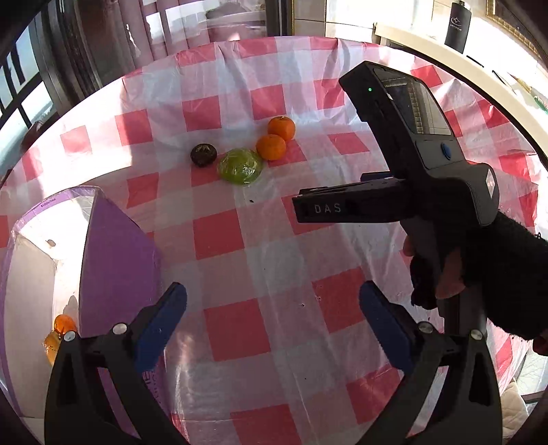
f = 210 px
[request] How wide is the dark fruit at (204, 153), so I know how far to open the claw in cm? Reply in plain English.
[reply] About 3.9 cm, judging by the image.
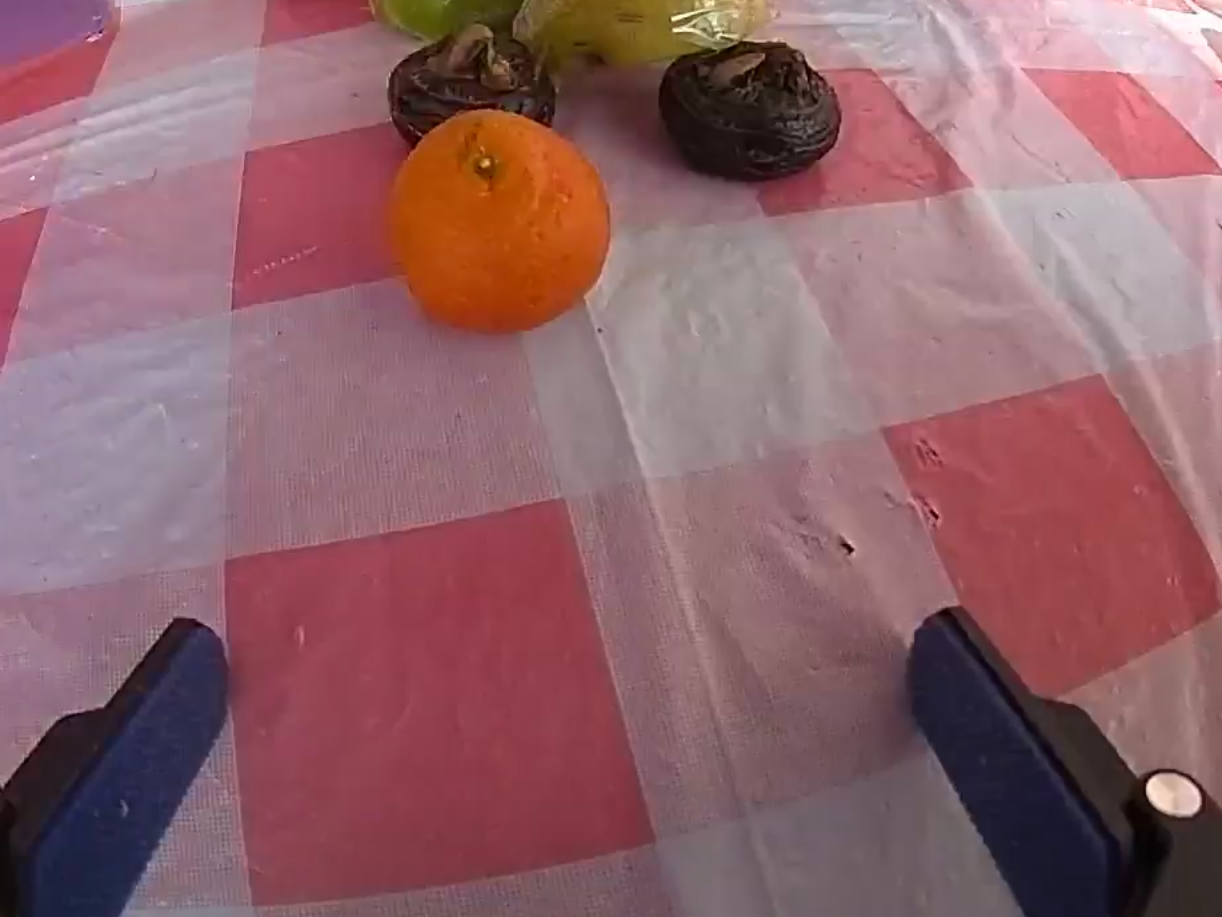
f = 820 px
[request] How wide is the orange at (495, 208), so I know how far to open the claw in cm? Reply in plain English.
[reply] About 3.8 cm, judging by the image.
